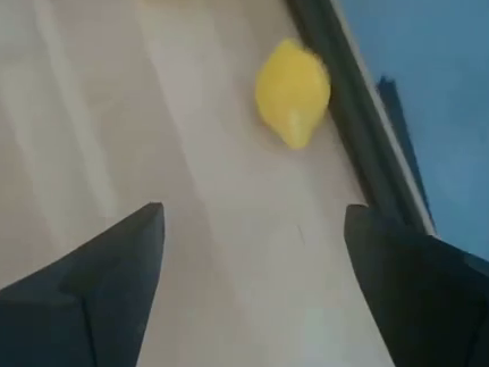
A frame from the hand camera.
Q1. What's the forward offset of the black frame rail near <351, 110> from the fingertips along the tool axis? Give it in cm. A rough figure will do.
A1. 14

Q2. how to center the jaws on the black frame rail near <351, 110>? left or right, up or down, how much
Give it in cm. A rough figure will do.
A2. 8 to the right, 1 up

